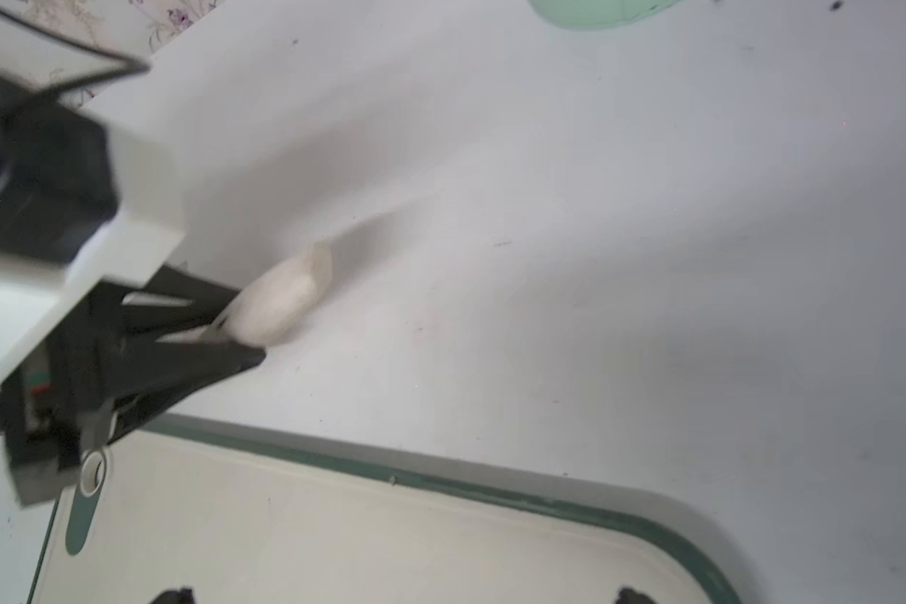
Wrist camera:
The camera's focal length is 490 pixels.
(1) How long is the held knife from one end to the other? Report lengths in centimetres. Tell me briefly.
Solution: Probably 6.1 cm.
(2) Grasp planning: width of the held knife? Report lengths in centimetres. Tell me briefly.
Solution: About 2.9 cm.
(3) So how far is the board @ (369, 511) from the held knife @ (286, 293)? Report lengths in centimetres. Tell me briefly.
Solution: Straight line: 10.0 cm.
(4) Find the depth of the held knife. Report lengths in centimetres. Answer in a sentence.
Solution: It's roughly 22.8 cm from the lens.
